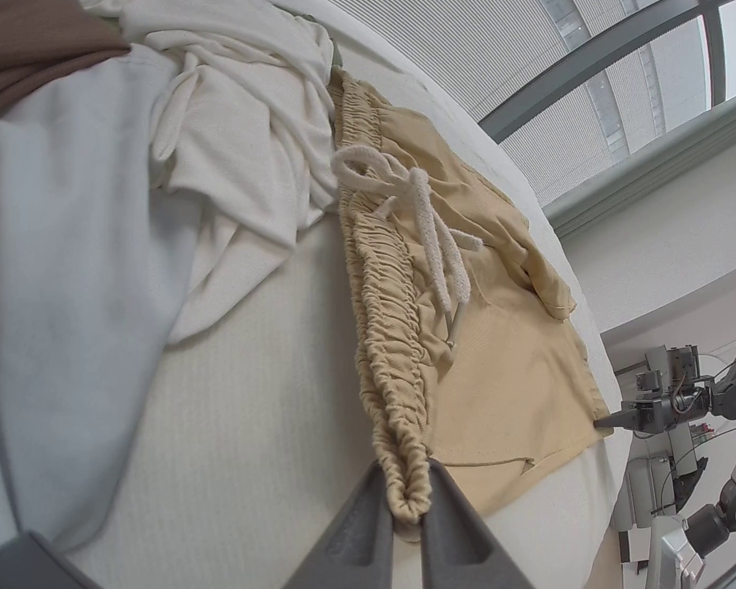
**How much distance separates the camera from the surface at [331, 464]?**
Depth: 9.5 cm.

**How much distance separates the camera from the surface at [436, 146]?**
Depth: 19.5 cm.

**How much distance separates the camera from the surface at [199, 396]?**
Depth: 8.2 cm.

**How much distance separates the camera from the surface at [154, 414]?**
Depth: 7.0 cm.

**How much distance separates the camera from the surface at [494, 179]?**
Depth: 56.0 cm.

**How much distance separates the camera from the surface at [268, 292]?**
Depth: 11.7 cm.

